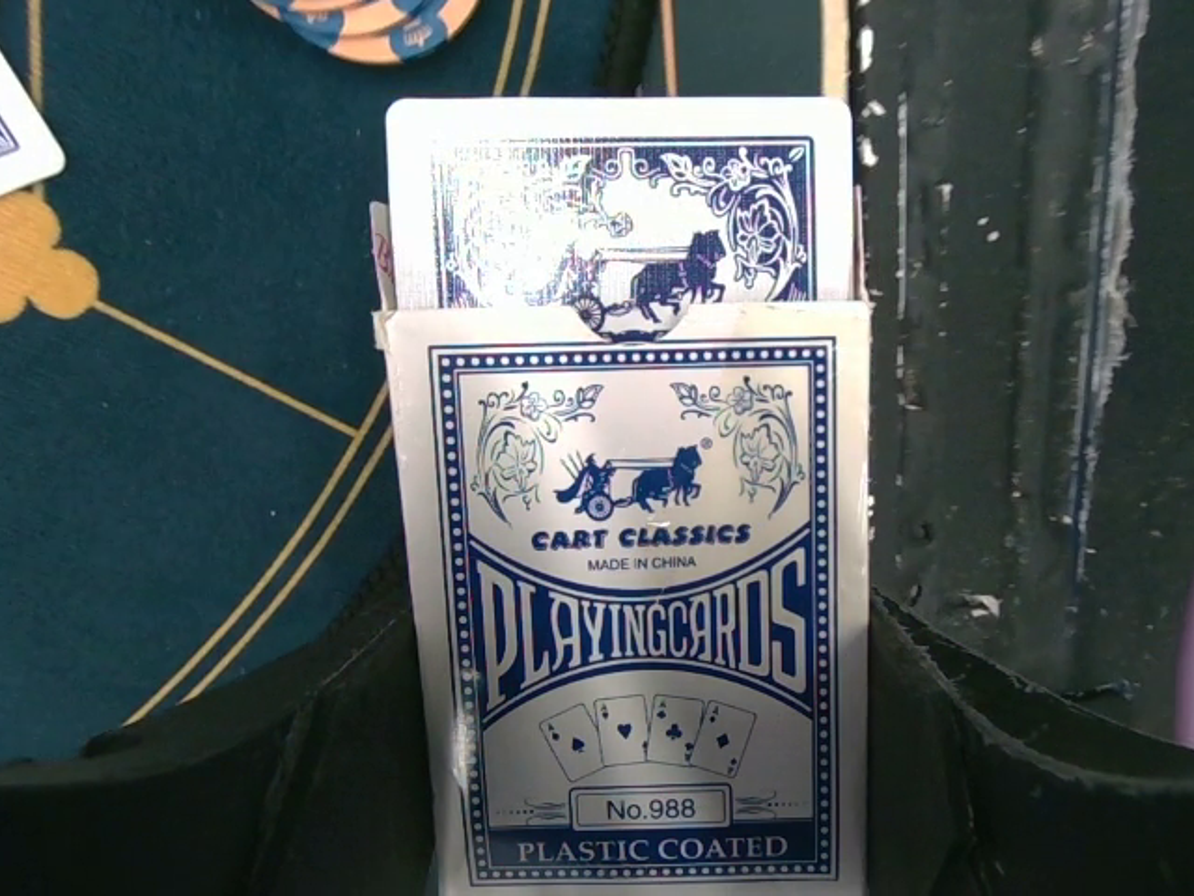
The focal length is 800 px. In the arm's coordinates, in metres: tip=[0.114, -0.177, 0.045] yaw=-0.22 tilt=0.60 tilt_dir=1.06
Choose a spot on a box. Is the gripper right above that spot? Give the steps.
Box: at (638, 560)
Where the gripper would land: (652, 586)
Error right in the picture ≈ -0.009 m
Error up in the picture ≈ 0.025 m
Picture right, in the arm's axes = (cos(yaw), sin(yaw)) = (cos(-0.22), sin(-0.22)) = (0.976, -0.218)
Picture up, in the arm's axes = (-sin(yaw), cos(yaw)) = (0.218, 0.976)
Move = error right · picture right + error up · picture up = -0.009 · (0.976, -0.218) + 0.025 · (0.218, 0.976) = (-0.003, 0.026) m
Target = tip + move = (0.114, -0.177) + (-0.003, 0.026) = (0.111, -0.151) m
Distance to move = √((-0.003)² + 0.026²) = 0.026 m
Lined up (within 0.02 m)? 0.026 ≥ 0.02, so no
